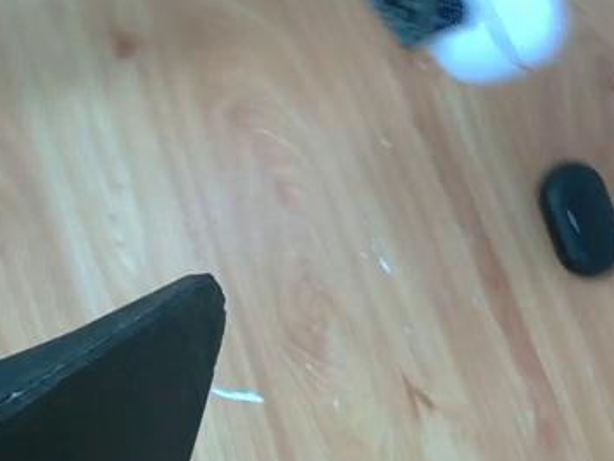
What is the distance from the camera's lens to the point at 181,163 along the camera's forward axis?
0.442 m

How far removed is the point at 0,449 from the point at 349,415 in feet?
1.094

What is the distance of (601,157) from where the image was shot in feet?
1.341

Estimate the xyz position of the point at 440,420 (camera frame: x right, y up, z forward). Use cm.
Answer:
(7.4, -10.3, 40.1)

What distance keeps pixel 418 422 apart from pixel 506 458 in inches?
2.04

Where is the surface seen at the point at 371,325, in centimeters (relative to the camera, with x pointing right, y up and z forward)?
(3.7, -5.2, 41.4)

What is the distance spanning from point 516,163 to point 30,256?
0.275 meters

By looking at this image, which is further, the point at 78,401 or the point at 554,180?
the point at 554,180

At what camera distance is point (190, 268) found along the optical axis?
0.432 m

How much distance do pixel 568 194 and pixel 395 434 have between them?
161mm

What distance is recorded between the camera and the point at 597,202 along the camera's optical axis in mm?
384

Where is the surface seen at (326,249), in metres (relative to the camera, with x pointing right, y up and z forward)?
(0.013, -0.010, 0.423)

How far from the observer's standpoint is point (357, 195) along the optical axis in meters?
0.425

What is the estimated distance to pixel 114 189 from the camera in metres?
0.444

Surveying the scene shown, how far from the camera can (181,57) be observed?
45.1 cm

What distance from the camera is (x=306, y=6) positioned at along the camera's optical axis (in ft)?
1.463

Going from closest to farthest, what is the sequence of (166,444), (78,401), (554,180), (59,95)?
(78,401) < (166,444) < (554,180) < (59,95)

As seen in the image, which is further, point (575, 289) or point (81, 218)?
point (81, 218)

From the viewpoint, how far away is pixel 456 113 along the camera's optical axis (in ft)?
1.392

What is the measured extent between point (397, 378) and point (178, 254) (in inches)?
5.48

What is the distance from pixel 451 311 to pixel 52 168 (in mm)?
237

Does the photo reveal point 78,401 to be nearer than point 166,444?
Yes

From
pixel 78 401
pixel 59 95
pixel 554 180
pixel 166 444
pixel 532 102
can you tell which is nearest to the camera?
pixel 78 401
